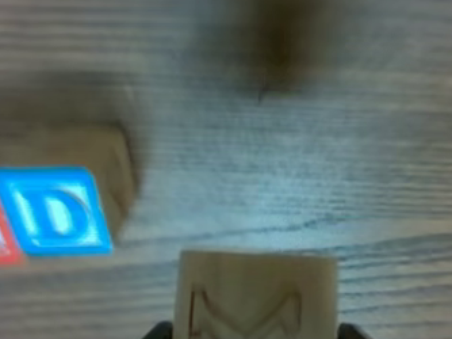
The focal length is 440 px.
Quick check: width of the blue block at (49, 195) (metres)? Best guess: 0.029 m.
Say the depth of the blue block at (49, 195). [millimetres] 124 mm.
